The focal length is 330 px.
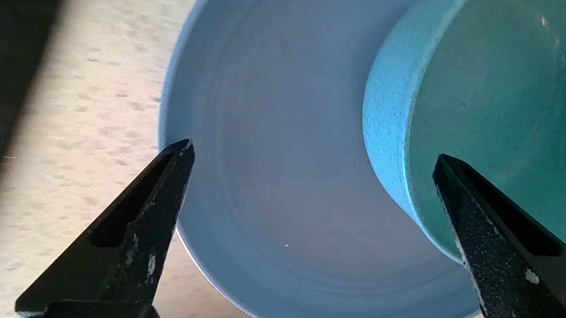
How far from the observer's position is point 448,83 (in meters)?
0.158

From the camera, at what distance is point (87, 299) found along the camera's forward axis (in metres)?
0.062

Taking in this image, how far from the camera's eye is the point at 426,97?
0.518 ft

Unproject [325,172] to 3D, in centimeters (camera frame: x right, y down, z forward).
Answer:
(2.1, 0.7, 16.4)

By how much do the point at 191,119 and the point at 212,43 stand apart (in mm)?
32

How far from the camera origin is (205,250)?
14.6 centimetres

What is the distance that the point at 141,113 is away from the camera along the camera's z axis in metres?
0.136

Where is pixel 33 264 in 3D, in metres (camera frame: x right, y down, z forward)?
(-0.108, 0.046, 0.140)

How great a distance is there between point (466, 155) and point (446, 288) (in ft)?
0.244

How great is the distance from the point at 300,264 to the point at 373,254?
0.136ft

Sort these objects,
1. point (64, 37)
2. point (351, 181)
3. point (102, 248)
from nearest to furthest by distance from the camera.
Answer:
1. point (102, 248)
2. point (64, 37)
3. point (351, 181)

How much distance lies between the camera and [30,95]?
12.6cm

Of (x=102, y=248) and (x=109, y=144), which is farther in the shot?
(x=109, y=144)

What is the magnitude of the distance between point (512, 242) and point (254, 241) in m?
0.110

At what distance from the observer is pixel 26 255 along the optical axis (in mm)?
138

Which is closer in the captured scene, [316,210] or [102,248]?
[102,248]

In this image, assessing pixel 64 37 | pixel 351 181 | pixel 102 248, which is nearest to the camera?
pixel 102 248

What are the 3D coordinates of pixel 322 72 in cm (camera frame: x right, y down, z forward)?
(1.8, -3.9, 15.1)

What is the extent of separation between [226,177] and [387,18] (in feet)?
0.328

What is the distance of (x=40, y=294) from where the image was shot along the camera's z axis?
0.063 metres

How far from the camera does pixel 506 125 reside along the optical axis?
16.9cm

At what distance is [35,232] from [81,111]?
0.056 meters
